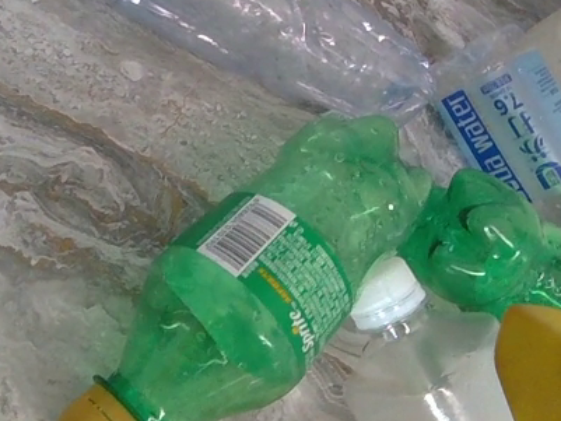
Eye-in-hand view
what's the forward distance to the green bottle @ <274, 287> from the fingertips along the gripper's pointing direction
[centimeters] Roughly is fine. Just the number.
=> 6
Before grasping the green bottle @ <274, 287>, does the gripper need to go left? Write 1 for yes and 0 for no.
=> 0
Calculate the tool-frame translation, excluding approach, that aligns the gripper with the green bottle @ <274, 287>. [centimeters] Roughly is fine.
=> right by 2, down by 4
